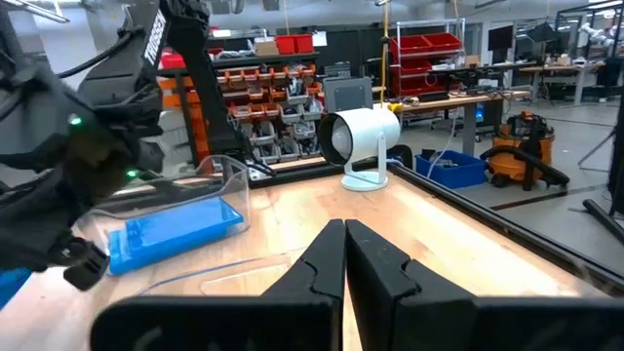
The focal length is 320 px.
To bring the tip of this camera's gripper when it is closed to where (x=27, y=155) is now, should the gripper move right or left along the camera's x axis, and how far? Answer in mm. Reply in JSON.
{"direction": "left", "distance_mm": 217}

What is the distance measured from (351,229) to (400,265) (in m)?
0.026

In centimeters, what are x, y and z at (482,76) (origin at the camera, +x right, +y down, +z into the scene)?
(179.8, -106.6, 336.4)

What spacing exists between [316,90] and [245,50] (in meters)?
0.634

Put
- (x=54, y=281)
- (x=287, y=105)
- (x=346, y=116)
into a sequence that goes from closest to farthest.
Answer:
1. (x=54, y=281)
2. (x=346, y=116)
3. (x=287, y=105)

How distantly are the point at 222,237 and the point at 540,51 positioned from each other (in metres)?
5.490

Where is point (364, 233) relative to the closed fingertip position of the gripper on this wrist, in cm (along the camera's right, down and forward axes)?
(0.4, -0.2, -1.7)

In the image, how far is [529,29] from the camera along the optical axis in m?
4.462

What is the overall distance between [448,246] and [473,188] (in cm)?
245.0

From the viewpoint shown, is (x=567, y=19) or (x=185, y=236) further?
(x=567, y=19)

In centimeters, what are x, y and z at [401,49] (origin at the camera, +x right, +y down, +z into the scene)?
(95.6, -139.6, 346.9)

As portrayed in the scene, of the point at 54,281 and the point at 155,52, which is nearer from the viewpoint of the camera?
the point at 155,52

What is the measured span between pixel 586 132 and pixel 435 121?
6.096 feet

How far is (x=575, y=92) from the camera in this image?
15.114 feet

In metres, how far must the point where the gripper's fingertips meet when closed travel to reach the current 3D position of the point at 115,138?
0.273

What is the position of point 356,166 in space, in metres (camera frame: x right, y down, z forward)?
(0.099, -0.023, 0.751)

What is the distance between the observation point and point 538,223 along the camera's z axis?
2.003 m

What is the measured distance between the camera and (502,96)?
8.694ft

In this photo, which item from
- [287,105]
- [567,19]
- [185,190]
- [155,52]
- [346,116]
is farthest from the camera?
[567,19]

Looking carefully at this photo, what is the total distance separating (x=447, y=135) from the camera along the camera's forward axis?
139.04 inches

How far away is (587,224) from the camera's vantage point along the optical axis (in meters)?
1.938

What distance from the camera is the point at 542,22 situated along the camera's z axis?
14.673 ft

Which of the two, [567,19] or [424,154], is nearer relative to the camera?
[424,154]

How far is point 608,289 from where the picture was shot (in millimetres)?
325

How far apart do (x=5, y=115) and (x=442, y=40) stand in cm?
400.9

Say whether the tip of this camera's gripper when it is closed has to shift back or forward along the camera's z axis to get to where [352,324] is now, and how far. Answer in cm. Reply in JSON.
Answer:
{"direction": "forward", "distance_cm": 21.0}

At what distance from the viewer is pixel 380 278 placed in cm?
6.7
